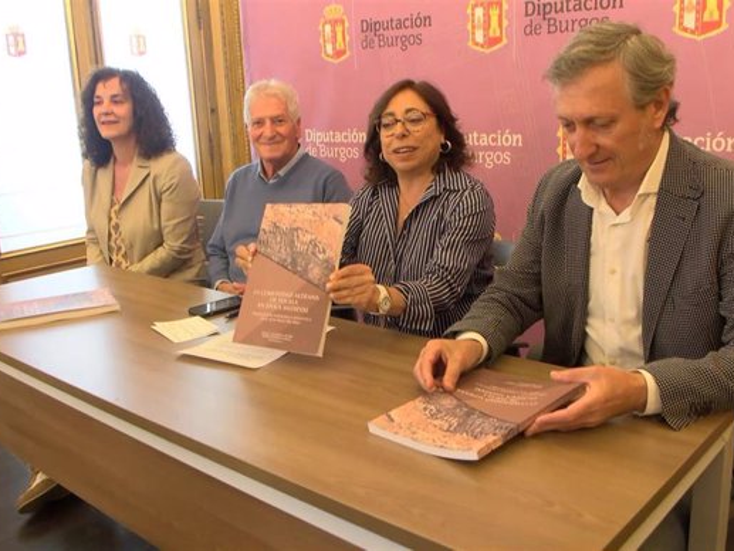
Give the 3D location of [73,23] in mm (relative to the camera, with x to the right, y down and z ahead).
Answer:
(-1534, -1318, 4031)

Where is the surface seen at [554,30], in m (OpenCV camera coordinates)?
(0.69, -0.90, 2.75)

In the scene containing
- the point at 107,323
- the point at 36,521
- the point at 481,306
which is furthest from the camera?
the point at 36,521

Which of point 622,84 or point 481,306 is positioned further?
point 481,306

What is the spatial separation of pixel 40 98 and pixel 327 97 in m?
1.57

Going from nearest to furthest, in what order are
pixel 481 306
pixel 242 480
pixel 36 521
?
1. pixel 242 480
2. pixel 481 306
3. pixel 36 521

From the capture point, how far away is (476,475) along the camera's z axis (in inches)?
45.7

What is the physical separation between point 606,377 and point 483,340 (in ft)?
1.23

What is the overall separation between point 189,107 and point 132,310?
2.63 m

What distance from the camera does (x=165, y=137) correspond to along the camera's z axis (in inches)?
125

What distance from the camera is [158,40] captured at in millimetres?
4468

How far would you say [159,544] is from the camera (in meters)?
1.89

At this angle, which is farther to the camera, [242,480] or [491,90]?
[491,90]

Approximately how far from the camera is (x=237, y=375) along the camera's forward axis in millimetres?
1664

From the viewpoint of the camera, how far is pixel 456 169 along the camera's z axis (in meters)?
2.23

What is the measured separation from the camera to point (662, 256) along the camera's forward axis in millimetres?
1533

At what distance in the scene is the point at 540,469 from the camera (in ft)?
3.82

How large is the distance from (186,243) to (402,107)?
51.5 inches

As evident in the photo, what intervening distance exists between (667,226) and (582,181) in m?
0.24

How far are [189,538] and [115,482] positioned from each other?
0.34 meters

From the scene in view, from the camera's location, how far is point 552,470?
45.5 inches

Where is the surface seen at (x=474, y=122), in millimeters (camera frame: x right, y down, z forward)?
(439, -621, 3064)

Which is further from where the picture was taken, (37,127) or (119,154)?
(37,127)
